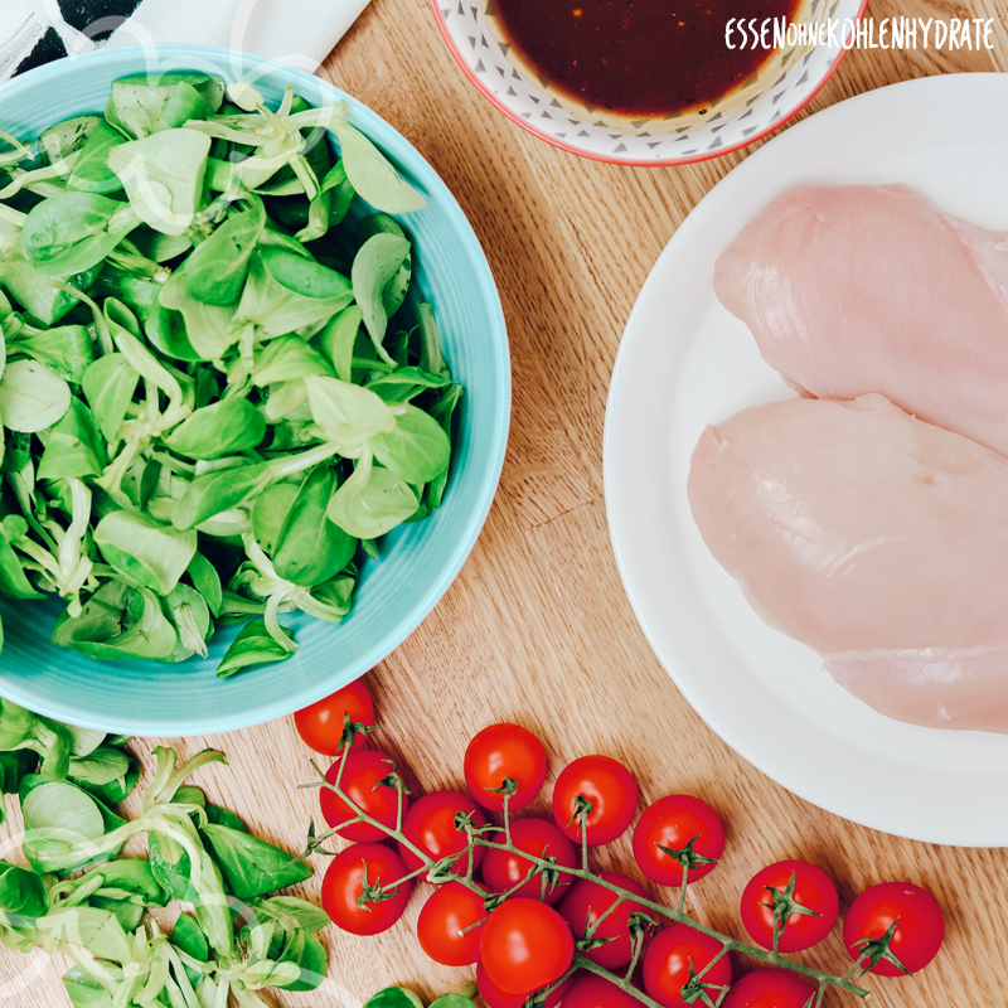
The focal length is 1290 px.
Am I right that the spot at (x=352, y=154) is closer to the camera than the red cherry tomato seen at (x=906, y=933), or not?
Yes.
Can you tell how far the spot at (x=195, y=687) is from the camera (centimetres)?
36.0 centimetres or so.
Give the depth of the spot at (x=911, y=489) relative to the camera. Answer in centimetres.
34.5 centimetres.
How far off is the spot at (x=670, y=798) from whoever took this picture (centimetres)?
I'd estimate 38.3 centimetres.
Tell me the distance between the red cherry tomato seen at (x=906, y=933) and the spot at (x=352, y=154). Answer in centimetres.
26.3 centimetres
